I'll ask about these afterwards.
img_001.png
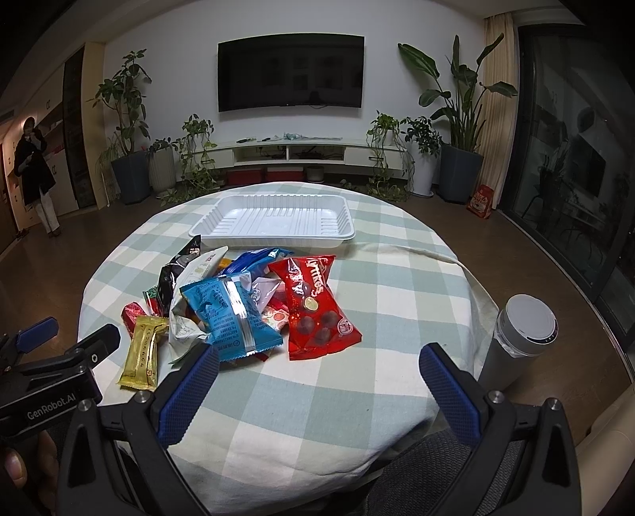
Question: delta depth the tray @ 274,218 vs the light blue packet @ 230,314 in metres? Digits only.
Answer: 0.27

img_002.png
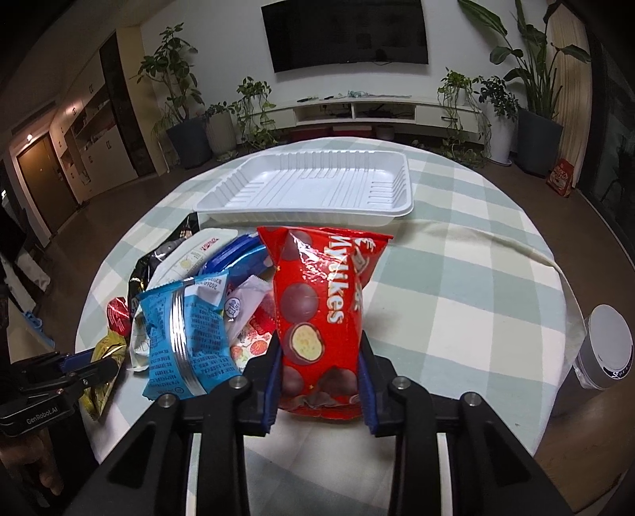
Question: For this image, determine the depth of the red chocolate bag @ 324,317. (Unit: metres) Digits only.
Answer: 0.10

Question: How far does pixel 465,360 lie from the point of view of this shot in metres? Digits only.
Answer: 0.15

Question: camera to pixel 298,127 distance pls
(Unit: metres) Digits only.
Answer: 1.87

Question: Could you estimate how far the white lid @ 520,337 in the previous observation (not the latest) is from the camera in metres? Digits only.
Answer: 0.45

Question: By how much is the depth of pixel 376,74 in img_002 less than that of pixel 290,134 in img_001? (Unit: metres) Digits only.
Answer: 0.50

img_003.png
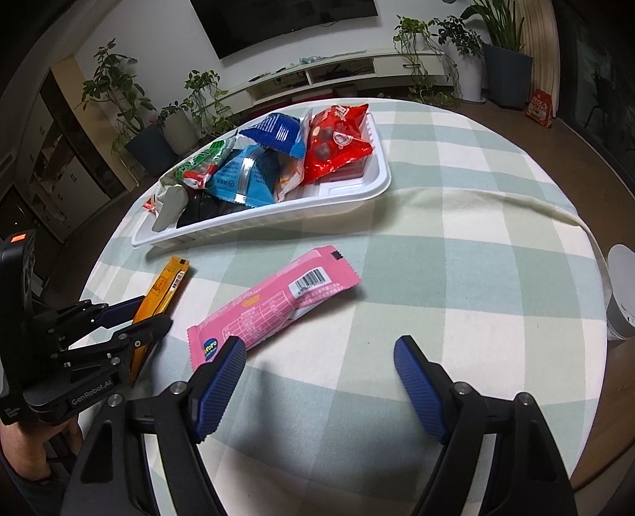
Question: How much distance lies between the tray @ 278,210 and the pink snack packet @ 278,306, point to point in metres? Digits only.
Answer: 0.07

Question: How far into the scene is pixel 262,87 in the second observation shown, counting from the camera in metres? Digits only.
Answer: 1.59

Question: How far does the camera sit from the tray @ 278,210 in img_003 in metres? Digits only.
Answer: 0.17

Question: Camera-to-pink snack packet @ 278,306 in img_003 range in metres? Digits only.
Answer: 0.13

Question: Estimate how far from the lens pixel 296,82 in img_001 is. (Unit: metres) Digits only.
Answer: 1.67

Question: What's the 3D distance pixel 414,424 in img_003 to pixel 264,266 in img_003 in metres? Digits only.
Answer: 0.15

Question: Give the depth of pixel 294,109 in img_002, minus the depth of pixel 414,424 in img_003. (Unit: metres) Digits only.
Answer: 1.55

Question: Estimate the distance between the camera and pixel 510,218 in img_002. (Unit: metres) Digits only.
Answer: 0.25

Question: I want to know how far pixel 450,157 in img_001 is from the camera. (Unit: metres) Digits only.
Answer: 1.73

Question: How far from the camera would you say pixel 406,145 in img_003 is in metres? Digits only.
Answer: 0.23

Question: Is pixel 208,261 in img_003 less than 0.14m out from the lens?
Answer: no

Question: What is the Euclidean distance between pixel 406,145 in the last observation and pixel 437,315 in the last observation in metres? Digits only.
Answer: 0.20

